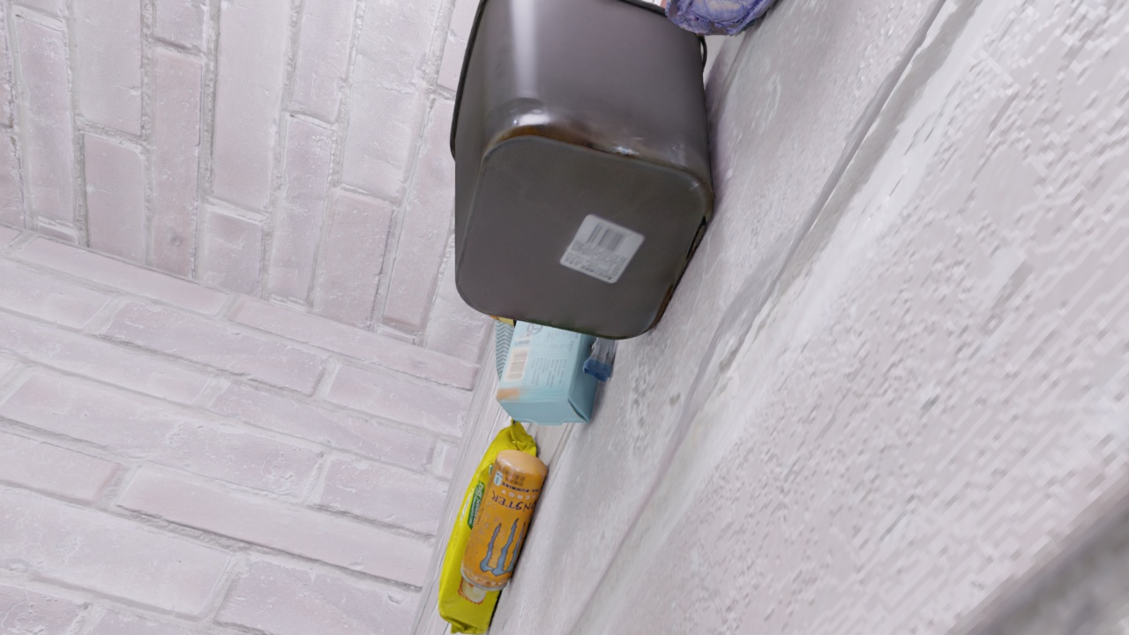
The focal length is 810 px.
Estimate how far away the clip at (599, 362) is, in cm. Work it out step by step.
Opposite edges: (612, 340), (594, 378)
Real size: about 3.7 cm
Size in the image = sqrt((612 - 594)^2 + (378 - 340)^2) = 42 px
Depth = focal length * real size / size in the image = 810 * 3.7 / 42 = 71.4 cm
